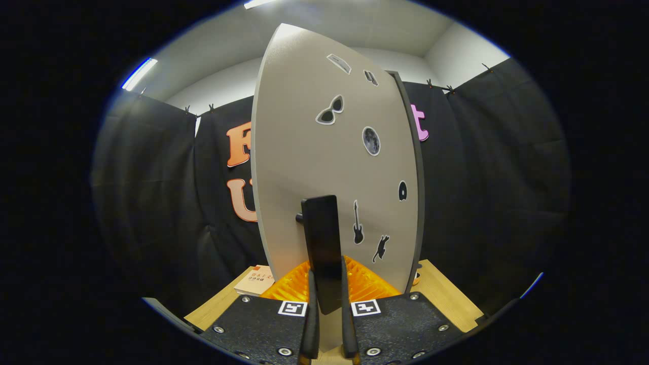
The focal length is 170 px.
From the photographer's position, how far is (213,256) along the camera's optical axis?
76.2cm

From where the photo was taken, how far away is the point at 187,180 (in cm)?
75.6

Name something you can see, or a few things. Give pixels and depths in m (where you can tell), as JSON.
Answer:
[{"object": "round moon sticker", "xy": [371, 140]}, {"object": "black door handle", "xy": [323, 248]}, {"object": "small booklet", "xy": [255, 281], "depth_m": 0.556}, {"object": "wooden desk", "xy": [446, 294]}, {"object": "small dark disc", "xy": [403, 190]}, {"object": "cat", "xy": [381, 248]}]

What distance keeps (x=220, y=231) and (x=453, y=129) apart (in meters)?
1.600

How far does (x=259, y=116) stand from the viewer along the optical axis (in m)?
0.114

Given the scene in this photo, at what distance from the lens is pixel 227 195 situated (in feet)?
2.738

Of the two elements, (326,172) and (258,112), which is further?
(326,172)

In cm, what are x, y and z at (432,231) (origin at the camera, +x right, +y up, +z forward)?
(59.3, -28.1, 79.1)

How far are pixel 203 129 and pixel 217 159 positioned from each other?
345 mm

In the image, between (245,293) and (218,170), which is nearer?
(245,293)

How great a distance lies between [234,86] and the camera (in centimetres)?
90.3

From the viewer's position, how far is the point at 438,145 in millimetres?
770

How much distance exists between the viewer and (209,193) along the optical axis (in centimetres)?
82.6

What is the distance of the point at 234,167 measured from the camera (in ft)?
2.713

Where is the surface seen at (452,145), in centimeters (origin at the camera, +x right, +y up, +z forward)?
(73.3, 29.7, 75.5)

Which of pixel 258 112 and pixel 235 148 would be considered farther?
pixel 235 148

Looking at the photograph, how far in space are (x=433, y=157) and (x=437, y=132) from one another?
0.186m

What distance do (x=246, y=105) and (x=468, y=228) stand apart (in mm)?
1671
